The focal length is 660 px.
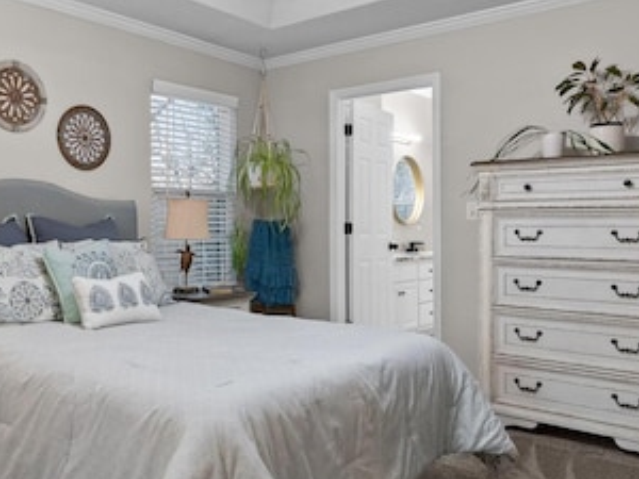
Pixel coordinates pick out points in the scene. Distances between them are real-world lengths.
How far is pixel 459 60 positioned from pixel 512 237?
4.28 feet

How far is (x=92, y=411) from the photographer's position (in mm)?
1872

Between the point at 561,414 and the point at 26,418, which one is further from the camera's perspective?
the point at 561,414

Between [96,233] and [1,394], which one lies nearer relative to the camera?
[1,394]

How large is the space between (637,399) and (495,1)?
7.60 feet

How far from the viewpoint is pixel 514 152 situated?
430 centimetres

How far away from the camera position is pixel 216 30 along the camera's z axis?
450 centimetres

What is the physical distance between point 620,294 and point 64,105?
3173 millimetres

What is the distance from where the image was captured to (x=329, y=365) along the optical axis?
7.44 ft

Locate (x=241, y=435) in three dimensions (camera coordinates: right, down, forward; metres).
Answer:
(-0.21, 0.50, 1.72)

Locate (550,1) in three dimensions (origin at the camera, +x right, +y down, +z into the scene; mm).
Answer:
(1313, -1407, 4149)

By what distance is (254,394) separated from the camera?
1.89m

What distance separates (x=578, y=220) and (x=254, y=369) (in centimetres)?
223

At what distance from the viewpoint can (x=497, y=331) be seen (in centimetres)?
392

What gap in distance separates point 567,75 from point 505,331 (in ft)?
5.04

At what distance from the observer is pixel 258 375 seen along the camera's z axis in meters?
2.06

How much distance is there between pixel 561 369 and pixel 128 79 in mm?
3053

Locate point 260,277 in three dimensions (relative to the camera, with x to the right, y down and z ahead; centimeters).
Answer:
(-46, 29, 502)

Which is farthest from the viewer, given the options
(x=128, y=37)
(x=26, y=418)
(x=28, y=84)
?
(x=128, y=37)

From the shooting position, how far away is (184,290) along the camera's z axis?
4050 mm

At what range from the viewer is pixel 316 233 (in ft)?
17.0

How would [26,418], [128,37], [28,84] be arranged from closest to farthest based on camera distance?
[26,418]
[28,84]
[128,37]

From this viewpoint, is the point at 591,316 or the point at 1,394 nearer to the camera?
the point at 1,394
